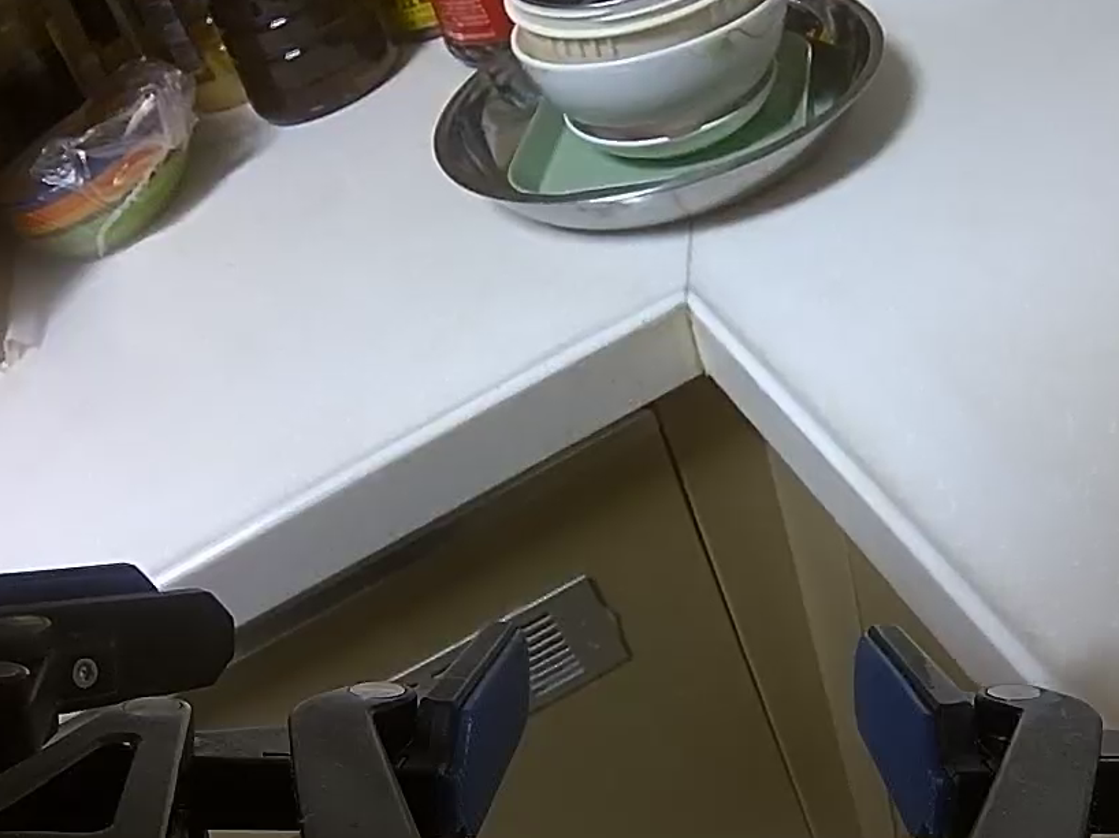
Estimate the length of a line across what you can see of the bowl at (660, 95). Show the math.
Physical size ≈ 10.6 cm
Edges: (542, 95), (781, 34)
Size in pixels = √((781 - 542)² + (95 - 34)²) = 247 px
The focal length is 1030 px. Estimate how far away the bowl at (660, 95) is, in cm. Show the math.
Depth = focal length × physical size / size in pixels = 1030 × 10.6 / 247 = 44.2 cm
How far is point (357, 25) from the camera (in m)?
0.607
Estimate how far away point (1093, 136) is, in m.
0.416
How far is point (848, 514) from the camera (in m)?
0.328
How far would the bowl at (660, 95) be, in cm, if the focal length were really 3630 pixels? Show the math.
Depth = focal length × physical size / size in pixels = 3630 × 10.6 / 247 = 155.8 cm
